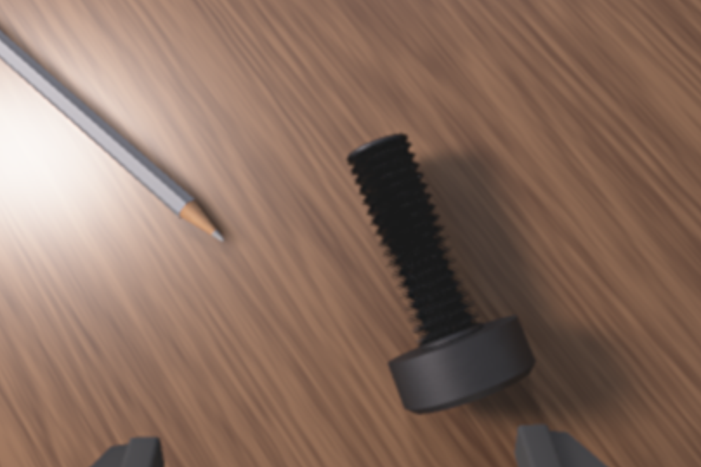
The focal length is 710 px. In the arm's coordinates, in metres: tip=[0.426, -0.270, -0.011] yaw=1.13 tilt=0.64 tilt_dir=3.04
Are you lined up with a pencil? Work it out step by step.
Pencil: at (89, 122)
Where the gripper would land if it went straight down: (396, 382)
Gap right in the image: about -0.106 m
Gap up in the image: about 0.083 m
Image right, in the arm's axes = (cos(yaw), sin(yaw)) = (cos(1.13), sin(1.13)) = (0.427, 0.904)
Image up, in the arm's axes = (-sin(yaw), cos(yaw)) = (-0.904, 0.427)
Move = gap right * image right + gap up * image up = -0.106 * (0.427, 0.904) + 0.083 * (-0.904, 0.427) = (-0.120, -0.060) m
Target = tip + move = (0.426, -0.270) + (-0.120, -0.060) = (0.306, -0.330) m
Length of the move = sqrt((-0.120)^2 + (-0.060)^2) = 0.134 m
Lined up (within 0.02 m)? 0.134 >= 0.02, so no
